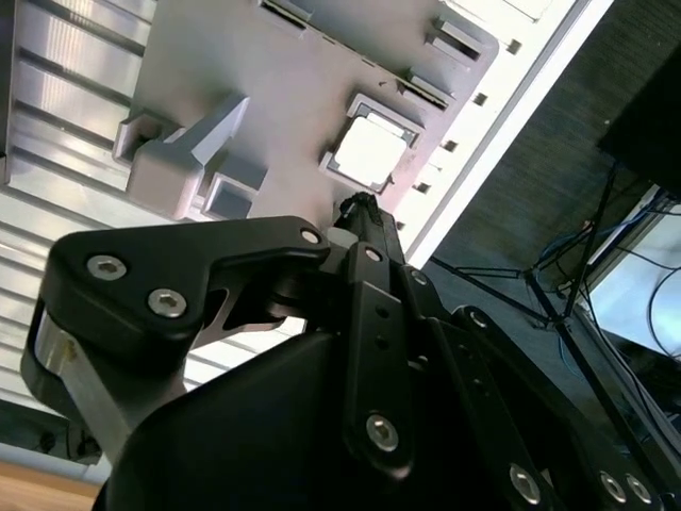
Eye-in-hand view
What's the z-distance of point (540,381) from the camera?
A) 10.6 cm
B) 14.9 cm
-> A
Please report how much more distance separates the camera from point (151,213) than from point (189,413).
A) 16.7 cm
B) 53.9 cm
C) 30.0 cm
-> C
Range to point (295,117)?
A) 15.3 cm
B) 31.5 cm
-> B
